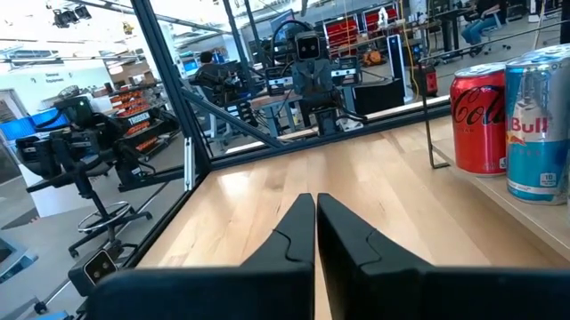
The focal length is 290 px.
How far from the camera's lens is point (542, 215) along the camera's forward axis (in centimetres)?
26.1

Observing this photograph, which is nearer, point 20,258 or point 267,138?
point 267,138

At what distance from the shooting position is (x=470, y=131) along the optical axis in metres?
0.335

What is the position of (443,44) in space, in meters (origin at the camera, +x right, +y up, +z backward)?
(2.268, 1.678, -4.106)

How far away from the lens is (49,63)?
4071 mm

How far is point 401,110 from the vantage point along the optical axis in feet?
2.624

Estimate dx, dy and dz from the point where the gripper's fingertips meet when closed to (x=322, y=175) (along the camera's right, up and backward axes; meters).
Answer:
(0.066, -0.010, -0.475)

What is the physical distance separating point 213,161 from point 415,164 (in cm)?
55.3

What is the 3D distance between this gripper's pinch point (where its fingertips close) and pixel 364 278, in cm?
5.2

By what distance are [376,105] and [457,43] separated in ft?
8.608

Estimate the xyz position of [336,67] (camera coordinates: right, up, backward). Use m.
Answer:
(0.103, 0.190, -0.580)

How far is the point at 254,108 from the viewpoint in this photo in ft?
6.826

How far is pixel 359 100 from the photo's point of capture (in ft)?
7.949

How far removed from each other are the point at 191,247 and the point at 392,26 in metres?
4.141

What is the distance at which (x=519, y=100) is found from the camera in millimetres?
258

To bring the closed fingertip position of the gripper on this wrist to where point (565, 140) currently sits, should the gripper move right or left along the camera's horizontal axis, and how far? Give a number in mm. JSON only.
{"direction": "right", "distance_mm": 235}

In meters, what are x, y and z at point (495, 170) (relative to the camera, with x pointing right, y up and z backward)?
(0.248, -0.010, -0.336)

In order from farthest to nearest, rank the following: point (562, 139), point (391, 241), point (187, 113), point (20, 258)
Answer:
1. point (20, 258)
2. point (187, 113)
3. point (562, 139)
4. point (391, 241)

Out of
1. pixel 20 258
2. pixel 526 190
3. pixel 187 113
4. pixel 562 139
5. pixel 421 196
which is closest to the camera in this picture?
pixel 562 139

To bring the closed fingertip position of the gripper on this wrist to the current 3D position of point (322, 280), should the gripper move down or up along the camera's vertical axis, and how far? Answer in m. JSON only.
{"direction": "down", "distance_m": 0.115}

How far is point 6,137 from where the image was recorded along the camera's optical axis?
9.577 feet

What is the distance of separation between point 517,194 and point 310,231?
1.032 ft

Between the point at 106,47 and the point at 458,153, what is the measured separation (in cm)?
536.6

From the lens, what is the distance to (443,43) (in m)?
4.081

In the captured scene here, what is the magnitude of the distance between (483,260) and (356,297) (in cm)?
29.7

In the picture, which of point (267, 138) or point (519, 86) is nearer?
point (519, 86)
